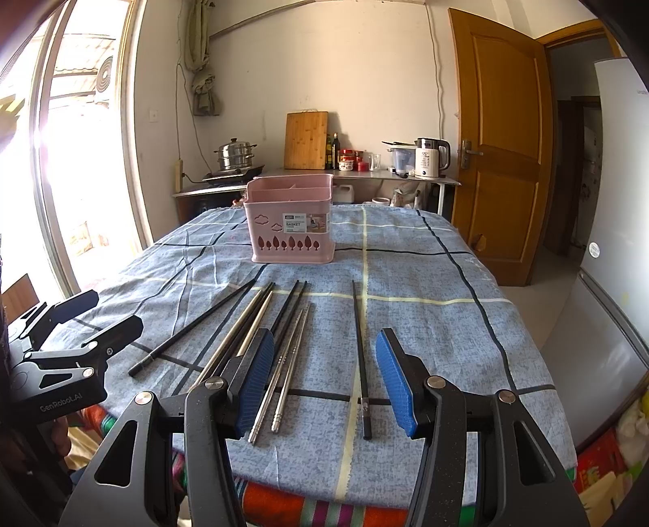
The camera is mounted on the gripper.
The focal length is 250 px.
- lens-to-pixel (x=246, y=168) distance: 1.49 m
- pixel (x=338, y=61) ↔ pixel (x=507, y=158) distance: 1.33 m
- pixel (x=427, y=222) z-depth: 0.60 m
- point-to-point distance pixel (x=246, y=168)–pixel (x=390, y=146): 0.94 m
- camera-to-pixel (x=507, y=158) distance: 1.12 m
